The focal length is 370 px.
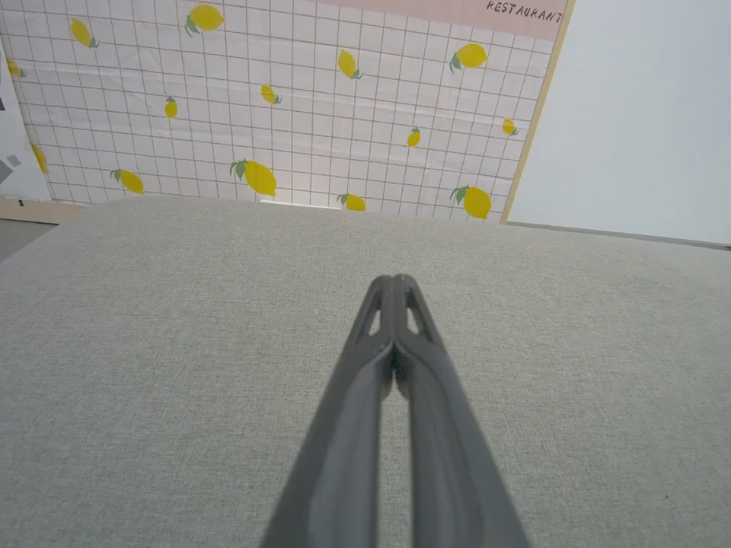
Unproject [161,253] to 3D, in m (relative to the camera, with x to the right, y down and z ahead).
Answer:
(-0.203, -0.021, 0.373)

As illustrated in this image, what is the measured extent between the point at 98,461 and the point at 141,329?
103 mm

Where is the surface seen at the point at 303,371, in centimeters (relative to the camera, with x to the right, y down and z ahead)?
(-4.4, 6.8, 26.5)

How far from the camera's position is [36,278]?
33.7 cm

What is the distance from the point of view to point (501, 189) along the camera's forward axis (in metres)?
0.993

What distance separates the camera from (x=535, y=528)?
201 millimetres

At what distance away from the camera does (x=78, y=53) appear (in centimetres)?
81.6

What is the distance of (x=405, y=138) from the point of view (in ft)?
3.025

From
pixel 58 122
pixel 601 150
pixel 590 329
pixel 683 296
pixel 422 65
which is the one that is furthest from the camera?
pixel 601 150

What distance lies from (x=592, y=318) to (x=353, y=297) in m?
0.224

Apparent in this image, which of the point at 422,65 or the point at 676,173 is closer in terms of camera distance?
the point at 422,65

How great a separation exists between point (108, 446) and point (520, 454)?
0.799 feet

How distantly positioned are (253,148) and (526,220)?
85.3 cm

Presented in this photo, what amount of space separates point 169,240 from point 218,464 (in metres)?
0.266

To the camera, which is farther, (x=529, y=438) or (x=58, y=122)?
(x=58, y=122)

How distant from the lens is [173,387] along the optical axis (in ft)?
0.810

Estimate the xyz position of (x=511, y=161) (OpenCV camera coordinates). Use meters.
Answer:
(0.381, -0.296, 0.951)

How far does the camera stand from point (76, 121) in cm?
90.3

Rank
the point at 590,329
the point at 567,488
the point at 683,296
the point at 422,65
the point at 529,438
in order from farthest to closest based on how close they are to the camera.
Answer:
the point at 422,65 > the point at 683,296 > the point at 590,329 > the point at 529,438 > the point at 567,488

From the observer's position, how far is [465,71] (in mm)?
838

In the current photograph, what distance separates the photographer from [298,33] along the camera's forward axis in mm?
798

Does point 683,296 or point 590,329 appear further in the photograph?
point 683,296

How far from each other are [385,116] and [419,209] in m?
0.259
